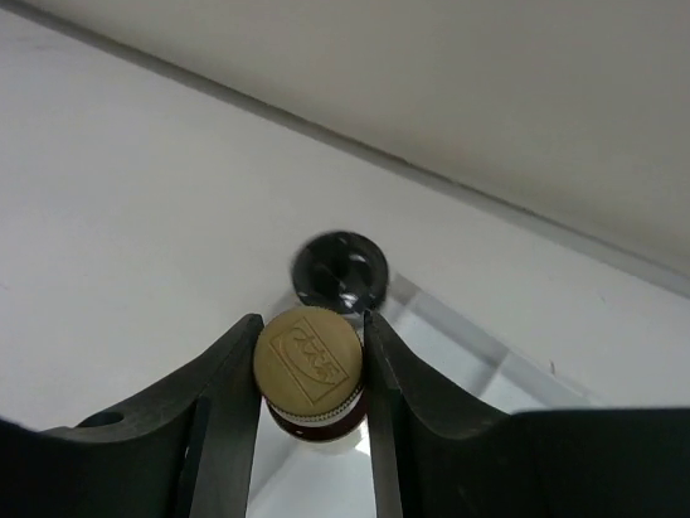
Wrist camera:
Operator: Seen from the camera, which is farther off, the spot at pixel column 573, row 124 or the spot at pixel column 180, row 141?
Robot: The spot at pixel column 180, row 141.
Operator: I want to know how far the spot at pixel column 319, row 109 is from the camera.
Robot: 51 cm.
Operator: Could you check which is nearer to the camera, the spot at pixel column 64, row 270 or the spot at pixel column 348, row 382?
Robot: The spot at pixel column 348, row 382.
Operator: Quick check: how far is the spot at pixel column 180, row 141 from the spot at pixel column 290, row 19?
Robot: 16 cm.
